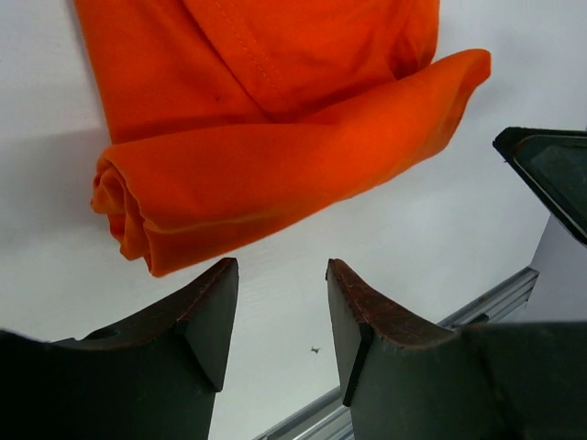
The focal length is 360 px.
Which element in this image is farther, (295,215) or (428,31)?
(428,31)

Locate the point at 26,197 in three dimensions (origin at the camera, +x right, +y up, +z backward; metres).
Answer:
(-0.108, 0.011, -0.142)

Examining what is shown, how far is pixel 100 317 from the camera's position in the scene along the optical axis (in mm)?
181

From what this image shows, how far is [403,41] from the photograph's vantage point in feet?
0.715

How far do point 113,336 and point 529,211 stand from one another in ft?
1.992

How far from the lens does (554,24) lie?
359 mm

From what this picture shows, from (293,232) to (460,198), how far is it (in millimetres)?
224

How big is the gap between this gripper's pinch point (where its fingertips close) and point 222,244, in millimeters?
27

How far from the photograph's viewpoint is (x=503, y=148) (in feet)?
0.631

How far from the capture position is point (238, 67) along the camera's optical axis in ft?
0.561

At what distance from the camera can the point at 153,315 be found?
0.284 feet

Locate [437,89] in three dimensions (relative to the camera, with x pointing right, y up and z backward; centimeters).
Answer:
(7.7, 7.4, -19.4)

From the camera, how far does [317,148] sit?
15.4cm

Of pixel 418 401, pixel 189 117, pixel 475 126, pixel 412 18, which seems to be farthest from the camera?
pixel 475 126

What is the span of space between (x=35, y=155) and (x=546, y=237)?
0.779m

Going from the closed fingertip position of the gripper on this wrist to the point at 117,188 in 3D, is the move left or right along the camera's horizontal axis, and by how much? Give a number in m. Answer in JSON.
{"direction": "left", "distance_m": 0.061}

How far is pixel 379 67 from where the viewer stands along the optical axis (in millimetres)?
214

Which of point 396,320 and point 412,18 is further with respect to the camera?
point 412,18

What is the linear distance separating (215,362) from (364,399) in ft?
0.167

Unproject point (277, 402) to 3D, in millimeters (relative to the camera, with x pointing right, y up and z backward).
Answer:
(-16, -155, -312)

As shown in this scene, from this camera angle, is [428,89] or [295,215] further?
[428,89]

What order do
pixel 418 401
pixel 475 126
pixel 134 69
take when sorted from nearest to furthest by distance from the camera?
1. pixel 418 401
2. pixel 134 69
3. pixel 475 126

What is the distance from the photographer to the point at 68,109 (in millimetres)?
139

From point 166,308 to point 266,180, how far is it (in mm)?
69

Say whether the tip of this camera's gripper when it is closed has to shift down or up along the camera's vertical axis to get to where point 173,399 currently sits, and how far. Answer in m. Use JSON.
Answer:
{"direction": "down", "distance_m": 0.019}

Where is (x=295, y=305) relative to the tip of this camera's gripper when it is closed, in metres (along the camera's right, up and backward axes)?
(0.006, -0.045, -0.125)

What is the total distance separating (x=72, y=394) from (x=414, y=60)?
9.48 inches
